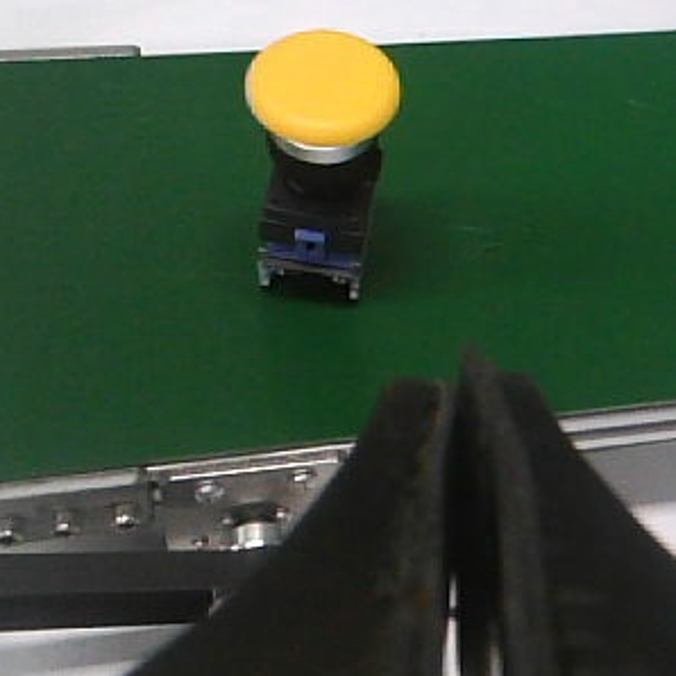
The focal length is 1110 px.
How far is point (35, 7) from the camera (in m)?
0.474
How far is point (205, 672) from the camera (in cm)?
6.2
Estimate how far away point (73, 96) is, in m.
0.359
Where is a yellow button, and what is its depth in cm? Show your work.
Pixel: (320, 85)
Opposite edges: (246, 88), (398, 88)
Size in pixels = 398 - 246 = 152 px
Real size ≈ 3.7 cm
Depth = focal length · real size / size in pixels = 1110 · 3.7 / 152 = 27.0 cm
